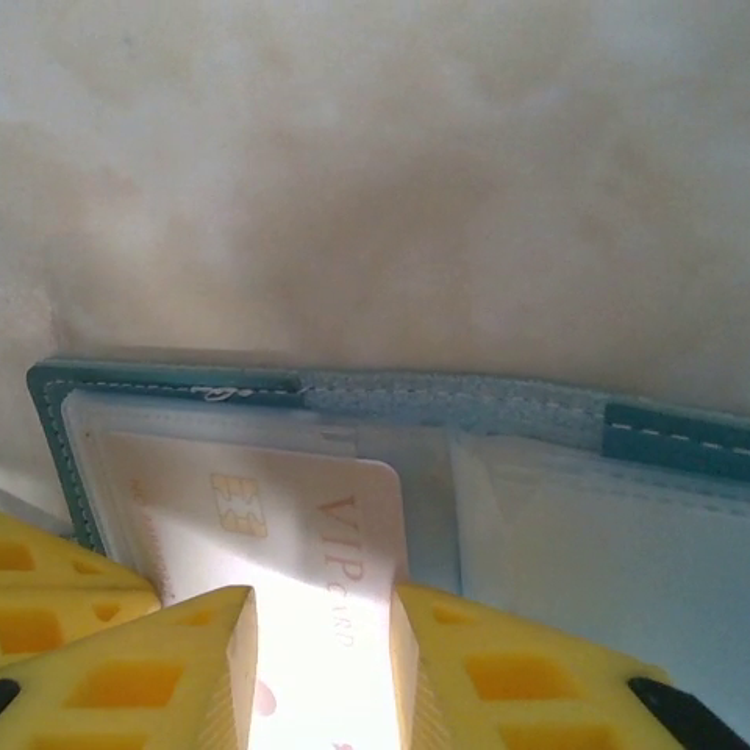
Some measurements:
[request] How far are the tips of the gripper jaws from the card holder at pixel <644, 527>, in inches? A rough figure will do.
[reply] approx 2 inches
